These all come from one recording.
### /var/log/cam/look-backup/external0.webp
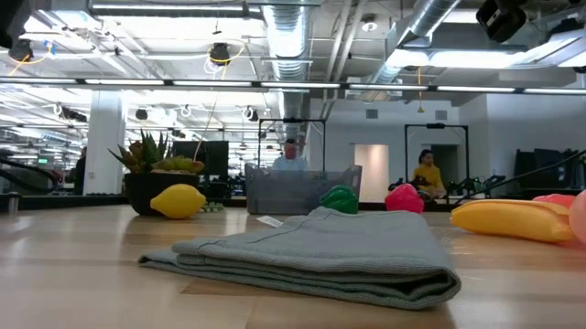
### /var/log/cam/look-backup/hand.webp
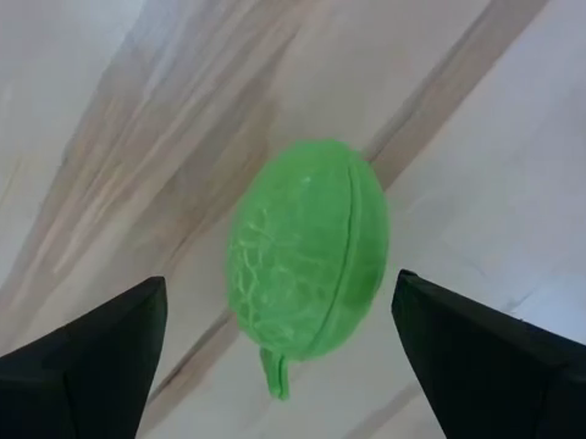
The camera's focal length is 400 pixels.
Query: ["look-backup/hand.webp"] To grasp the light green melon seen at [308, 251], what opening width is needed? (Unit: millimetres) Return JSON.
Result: {"value_mm": 58}
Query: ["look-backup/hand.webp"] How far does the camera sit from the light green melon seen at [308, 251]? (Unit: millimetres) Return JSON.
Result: {"value_mm": 105}
